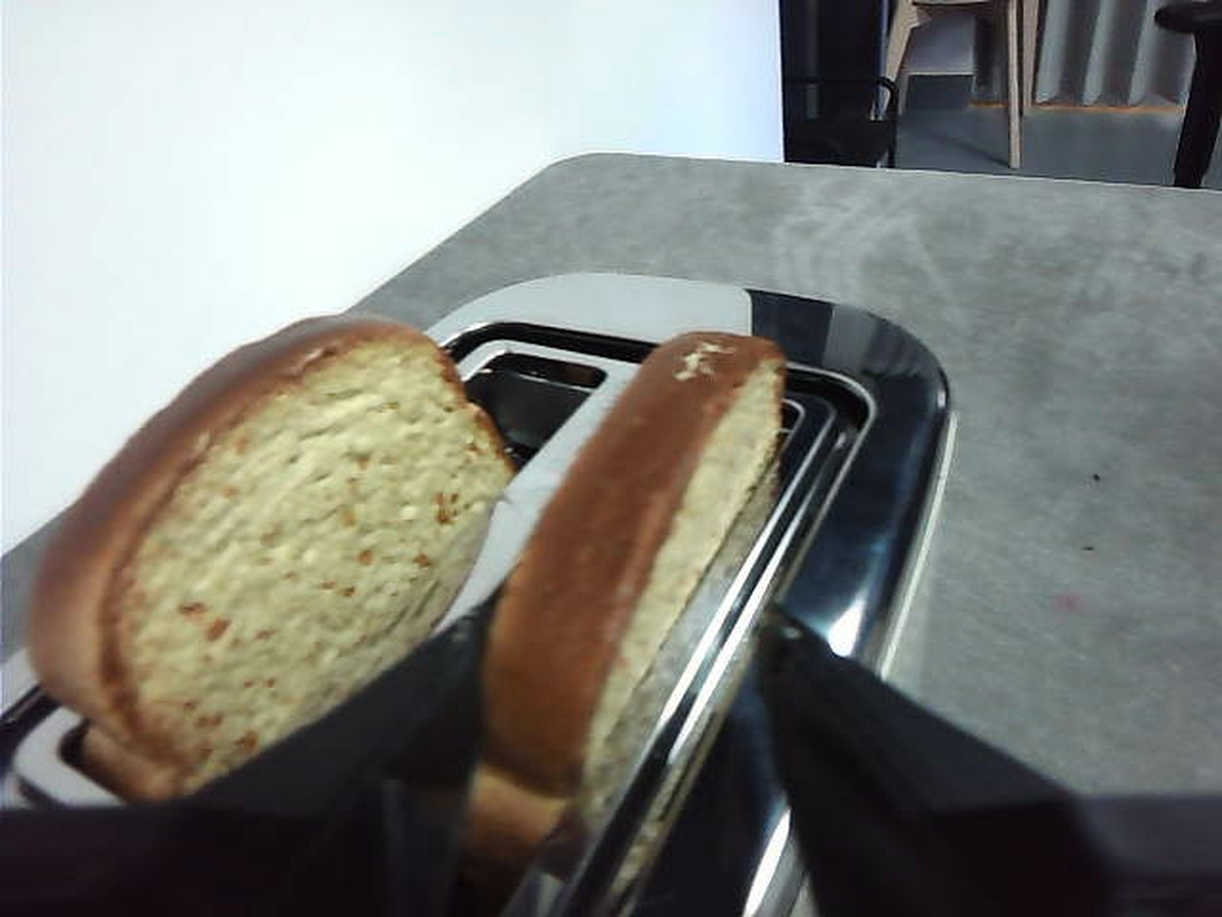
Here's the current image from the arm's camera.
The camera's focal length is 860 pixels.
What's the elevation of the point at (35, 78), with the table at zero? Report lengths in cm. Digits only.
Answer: 22
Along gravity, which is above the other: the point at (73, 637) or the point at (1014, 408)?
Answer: point at (73, 637)
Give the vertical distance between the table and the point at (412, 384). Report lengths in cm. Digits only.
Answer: 20
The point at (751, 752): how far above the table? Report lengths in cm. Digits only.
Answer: 18
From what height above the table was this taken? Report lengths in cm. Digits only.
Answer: 30
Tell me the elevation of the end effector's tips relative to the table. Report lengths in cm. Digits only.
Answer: 20
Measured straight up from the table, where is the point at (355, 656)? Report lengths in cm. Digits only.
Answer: 18
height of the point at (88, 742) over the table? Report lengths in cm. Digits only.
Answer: 18
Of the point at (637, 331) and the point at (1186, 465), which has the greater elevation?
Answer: point at (637, 331)
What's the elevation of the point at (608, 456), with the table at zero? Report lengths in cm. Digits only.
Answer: 22
